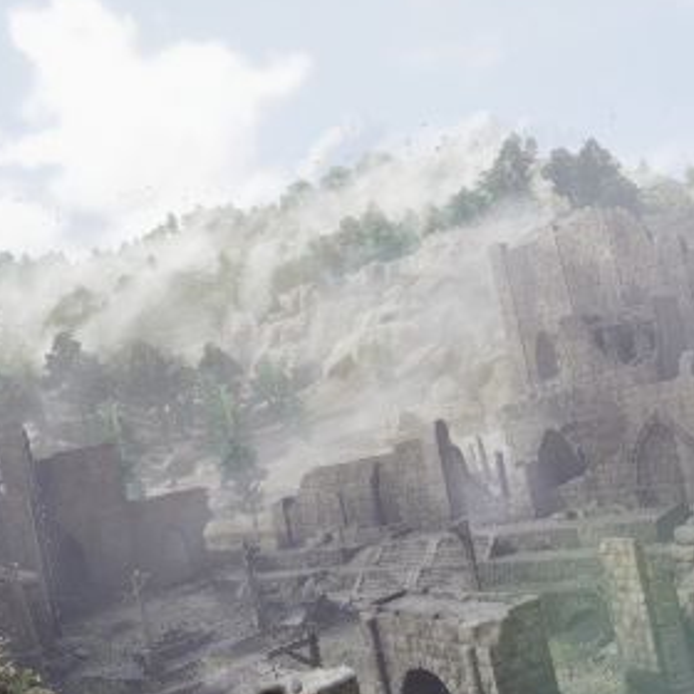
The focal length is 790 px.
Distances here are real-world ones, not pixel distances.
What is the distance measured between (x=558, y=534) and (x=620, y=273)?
27875 millimetres

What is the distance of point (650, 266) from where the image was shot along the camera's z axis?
5695 centimetres

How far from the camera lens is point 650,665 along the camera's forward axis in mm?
20177

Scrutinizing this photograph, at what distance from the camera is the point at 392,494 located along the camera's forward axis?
1937 inches

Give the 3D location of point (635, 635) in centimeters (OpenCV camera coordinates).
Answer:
(796, 798, 2056)

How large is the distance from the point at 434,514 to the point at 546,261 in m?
25.4

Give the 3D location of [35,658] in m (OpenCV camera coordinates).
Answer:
(-12.32, 12.64, 32.23)

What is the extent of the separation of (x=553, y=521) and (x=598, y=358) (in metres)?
14.3

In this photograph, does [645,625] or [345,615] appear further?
[345,615]

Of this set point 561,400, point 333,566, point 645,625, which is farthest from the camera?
point 561,400

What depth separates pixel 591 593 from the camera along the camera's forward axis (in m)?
31.7

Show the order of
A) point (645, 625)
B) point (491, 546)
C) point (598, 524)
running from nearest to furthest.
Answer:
point (645, 625) < point (598, 524) < point (491, 546)

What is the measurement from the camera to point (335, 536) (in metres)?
49.8

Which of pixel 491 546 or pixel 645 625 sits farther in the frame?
pixel 491 546

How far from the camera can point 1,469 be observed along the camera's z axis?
1883 inches

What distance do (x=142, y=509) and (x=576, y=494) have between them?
108 ft

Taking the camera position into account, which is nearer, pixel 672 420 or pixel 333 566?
pixel 672 420

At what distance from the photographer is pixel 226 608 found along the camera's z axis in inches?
1854

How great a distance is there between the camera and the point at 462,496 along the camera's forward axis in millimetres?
45194

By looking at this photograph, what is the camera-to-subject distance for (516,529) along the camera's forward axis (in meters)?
40.0

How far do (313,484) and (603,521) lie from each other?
2213 cm

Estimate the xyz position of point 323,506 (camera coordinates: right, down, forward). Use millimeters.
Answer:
(-1370, 10940, 52779)

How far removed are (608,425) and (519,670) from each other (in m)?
32.5
